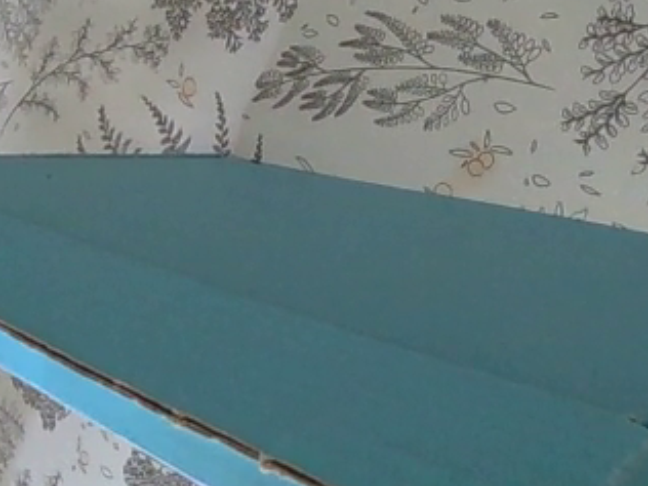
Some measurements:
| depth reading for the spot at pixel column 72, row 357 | 8.9 centimeters |
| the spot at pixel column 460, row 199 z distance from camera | 23.0 centimeters |
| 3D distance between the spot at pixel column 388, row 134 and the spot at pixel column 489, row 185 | 3.9 centimeters |
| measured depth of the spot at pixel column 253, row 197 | 20.7 centimeters |
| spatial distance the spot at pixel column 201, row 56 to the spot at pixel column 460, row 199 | 12.6 centimeters |
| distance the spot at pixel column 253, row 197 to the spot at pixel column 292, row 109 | 7.5 centimeters |
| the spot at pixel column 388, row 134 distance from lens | 24.9 centimeters |
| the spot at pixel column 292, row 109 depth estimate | 27.3 centimeters |
